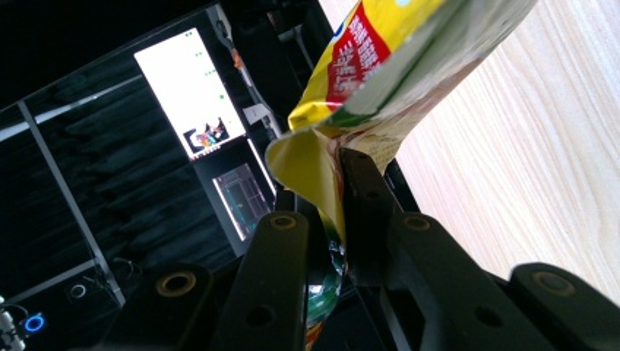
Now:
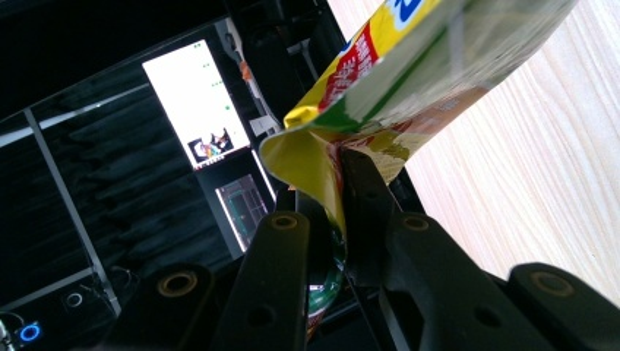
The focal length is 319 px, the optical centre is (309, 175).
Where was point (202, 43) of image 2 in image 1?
[193, 31]
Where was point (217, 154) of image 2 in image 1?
[213, 144]
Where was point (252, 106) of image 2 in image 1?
[246, 94]
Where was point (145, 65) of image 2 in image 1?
[137, 55]
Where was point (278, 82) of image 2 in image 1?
[270, 69]
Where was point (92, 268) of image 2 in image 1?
[95, 260]
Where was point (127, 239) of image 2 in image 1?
[128, 230]
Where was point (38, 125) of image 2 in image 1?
[34, 119]
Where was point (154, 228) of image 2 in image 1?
[154, 220]
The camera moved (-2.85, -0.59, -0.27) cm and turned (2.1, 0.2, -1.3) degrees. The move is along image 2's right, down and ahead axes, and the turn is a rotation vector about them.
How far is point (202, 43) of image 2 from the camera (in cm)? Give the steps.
Match in image 1: (193, 31)
Lens distortion: small
With the camera's turn undone = (193, 31) rotated by (-2.1, -0.2, 1.3) degrees = (197, 42)
Disparity in x = 197 - 202 = -5 px, too small to triangulate
Depth by eye: about 214.3 cm
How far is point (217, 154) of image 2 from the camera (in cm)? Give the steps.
Match in image 1: (213, 144)
Lens distortion: small
With the camera's turn undone = (213, 144) rotated by (-2.1, -0.2, 1.3) degrees = (213, 154)
Disparity in x = 213 - 217 = -4 px, too small to triangulate
Depth by eye: about 214.0 cm
